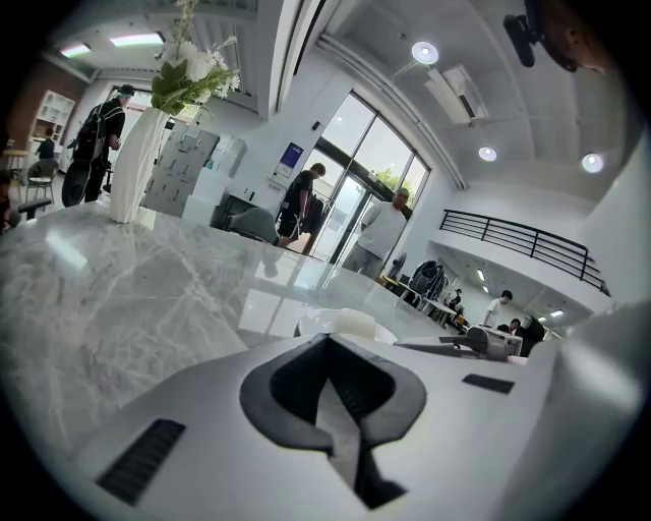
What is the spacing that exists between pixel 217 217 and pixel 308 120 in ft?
8.484

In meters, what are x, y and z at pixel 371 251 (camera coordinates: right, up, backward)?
(0.549, 0.094, -1.772)

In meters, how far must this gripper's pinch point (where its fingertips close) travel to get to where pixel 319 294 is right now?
0.257

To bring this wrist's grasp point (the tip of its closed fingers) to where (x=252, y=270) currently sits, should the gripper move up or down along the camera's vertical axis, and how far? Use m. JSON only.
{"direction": "up", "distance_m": 0.031}

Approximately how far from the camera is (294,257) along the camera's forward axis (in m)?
0.561

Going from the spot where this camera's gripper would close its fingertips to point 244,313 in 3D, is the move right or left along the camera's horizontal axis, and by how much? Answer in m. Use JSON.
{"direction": "left", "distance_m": 0.115}

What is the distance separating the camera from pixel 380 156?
11.408ft

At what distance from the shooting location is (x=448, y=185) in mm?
4117

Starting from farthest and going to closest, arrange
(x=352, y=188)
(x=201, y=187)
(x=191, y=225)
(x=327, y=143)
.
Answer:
(x=352, y=188) > (x=327, y=143) > (x=201, y=187) > (x=191, y=225)

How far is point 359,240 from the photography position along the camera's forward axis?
181.2 centimetres

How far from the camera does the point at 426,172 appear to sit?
4063 mm

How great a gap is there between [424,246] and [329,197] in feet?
11.495

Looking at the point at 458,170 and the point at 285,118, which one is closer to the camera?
the point at 285,118

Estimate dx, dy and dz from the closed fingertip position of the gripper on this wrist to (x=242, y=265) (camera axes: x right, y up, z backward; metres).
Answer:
(-0.185, 0.042, -0.196)

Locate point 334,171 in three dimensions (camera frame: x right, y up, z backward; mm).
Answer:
(205, 2042, -3262)

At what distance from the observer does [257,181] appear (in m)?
2.563

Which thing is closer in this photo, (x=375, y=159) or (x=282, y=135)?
(x=282, y=135)

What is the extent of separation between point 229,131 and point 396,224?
3.273 meters

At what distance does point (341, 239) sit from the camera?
12.704 feet

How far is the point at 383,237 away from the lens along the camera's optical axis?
175.9 cm

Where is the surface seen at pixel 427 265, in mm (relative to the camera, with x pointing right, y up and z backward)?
(1172, -61, -1572)

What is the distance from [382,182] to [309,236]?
8.026ft

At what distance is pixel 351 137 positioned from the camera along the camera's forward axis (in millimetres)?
3098

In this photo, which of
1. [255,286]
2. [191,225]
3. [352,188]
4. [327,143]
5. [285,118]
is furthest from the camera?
[352,188]

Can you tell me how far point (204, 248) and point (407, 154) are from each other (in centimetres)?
534.4

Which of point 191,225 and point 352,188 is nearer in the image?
point 191,225

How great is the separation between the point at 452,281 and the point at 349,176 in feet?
21.257
